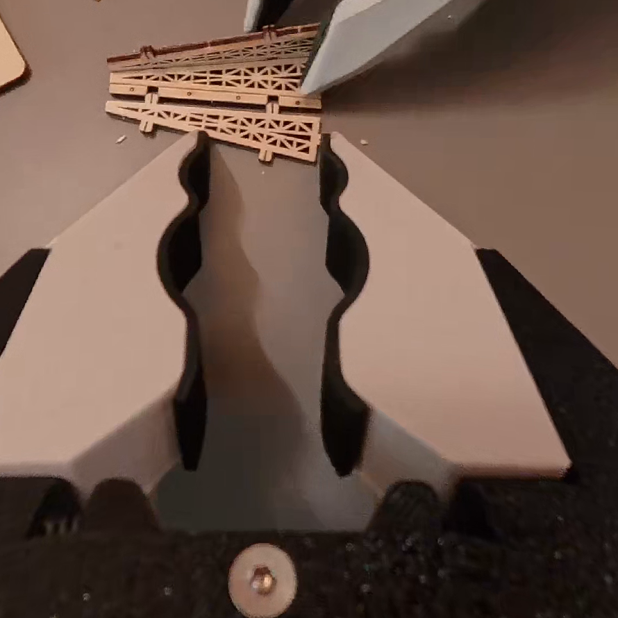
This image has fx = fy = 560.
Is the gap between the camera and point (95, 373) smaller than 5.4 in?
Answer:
yes
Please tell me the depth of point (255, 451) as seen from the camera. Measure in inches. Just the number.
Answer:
5.7
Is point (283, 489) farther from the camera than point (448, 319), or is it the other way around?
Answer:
point (283, 489)
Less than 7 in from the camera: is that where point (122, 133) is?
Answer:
yes
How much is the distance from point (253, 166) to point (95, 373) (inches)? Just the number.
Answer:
3.5
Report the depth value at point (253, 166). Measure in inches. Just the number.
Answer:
5.9
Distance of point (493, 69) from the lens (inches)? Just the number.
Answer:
6.2
